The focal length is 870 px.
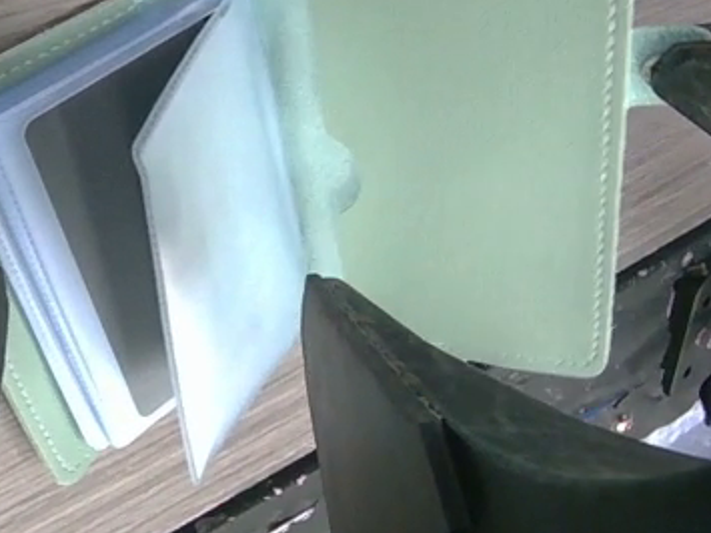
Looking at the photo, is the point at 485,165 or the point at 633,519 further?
the point at 485,165

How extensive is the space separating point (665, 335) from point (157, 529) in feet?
0.861

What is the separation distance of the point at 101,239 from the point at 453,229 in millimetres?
74

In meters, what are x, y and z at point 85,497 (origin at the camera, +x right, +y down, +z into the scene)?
(-0.071, 0.061, 0.223)

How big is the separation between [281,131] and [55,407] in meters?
0.081

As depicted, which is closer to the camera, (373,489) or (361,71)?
(373,489)

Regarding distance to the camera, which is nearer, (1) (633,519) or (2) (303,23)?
(1) (633,519)

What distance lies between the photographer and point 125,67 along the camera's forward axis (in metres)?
0.160

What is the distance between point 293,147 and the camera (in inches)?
7.43

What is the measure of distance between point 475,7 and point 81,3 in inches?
2.94

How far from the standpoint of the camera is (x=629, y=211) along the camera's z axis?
0.356 m

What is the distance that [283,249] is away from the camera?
19.9 centimetres

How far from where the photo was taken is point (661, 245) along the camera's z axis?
39.8cm

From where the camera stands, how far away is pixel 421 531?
0.288 ft

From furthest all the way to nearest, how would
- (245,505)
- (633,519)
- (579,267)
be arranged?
(245,505), (579,267), (633,519)

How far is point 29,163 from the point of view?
15.2 centimetres

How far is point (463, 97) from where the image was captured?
0.173 meters

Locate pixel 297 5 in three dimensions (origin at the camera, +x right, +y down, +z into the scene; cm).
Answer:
(-1.2, -5.3, 17.3)

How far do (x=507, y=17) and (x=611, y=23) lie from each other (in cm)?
1.7

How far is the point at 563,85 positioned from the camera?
168mm

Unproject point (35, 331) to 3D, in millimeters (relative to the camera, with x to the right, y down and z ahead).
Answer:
(-66, 14, 173)

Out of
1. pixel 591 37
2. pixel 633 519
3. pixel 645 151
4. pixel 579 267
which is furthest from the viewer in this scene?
pixel 645 151

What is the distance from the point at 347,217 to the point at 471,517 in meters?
0.124
